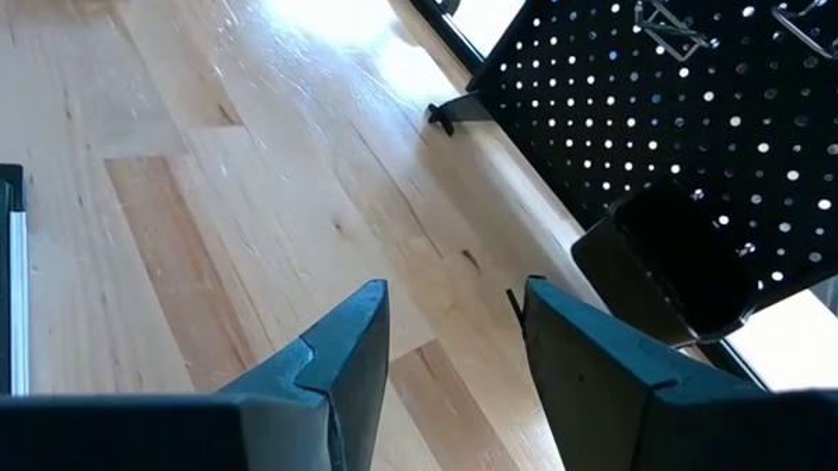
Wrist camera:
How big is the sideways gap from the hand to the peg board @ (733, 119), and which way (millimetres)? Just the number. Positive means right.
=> 207
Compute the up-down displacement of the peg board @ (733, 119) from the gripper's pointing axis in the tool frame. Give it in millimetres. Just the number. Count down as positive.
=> -12
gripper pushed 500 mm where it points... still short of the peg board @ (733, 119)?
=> Nope.
